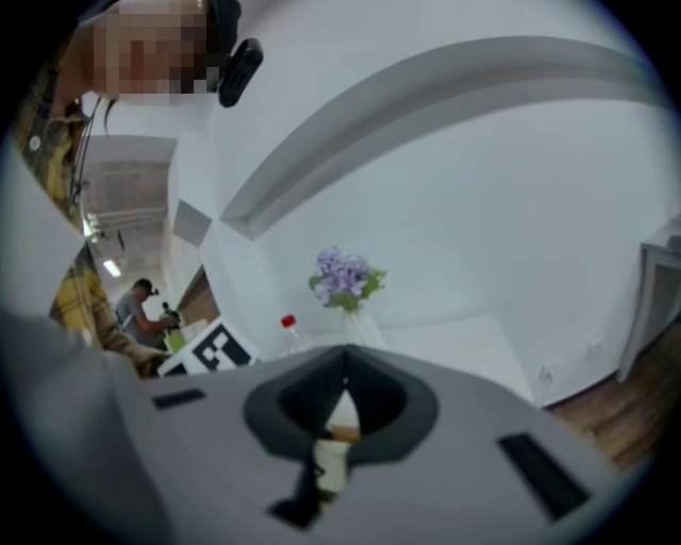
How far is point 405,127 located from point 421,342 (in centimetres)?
66.0

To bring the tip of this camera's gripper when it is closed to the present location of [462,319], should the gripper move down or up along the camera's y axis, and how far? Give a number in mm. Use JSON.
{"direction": "down", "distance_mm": 110}

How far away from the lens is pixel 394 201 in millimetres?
458

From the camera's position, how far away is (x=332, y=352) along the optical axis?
0.306ft

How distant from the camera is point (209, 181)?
0.66m

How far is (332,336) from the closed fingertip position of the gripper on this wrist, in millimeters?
584

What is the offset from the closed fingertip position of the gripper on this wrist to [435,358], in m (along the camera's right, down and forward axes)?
(0.249, 0.179, 0.246)

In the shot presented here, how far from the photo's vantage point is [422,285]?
47.3 centimetres

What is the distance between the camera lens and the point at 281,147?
1.420ft

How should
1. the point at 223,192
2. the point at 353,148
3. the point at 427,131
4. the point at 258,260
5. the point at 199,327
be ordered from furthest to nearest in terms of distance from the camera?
the point at 199,327 → the point at 258,260 → the point at 223,192 → the point at 353,148 → the point at 427,131

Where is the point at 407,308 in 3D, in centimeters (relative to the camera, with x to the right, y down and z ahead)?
(21.7, 13.3, 51.2)

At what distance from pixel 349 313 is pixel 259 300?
2.208ft

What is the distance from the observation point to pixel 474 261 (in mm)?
387

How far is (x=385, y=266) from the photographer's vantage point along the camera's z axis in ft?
1.70

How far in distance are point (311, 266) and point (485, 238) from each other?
0.62 metres

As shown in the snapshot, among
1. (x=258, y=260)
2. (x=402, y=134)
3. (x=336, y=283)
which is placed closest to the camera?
(x=336, y=283)

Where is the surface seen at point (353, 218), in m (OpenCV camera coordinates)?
(0.038, -0.171, 0.532)

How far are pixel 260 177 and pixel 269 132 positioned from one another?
0.575 feet

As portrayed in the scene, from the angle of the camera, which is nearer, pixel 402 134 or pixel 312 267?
pixel 402 134

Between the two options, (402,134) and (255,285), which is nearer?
(402,134)

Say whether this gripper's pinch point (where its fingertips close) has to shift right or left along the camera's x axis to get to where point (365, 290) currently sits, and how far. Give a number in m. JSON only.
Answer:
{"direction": "right", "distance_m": 0.042}

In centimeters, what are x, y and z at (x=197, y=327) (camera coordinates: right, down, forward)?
(-156.7, 63.3, 132.8)

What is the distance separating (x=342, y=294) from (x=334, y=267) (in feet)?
0.13

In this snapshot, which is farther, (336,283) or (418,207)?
(418,207)

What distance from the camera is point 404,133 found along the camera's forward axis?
1.271 feet

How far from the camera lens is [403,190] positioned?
1.432 feet

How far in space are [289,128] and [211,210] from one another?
59.9 cm
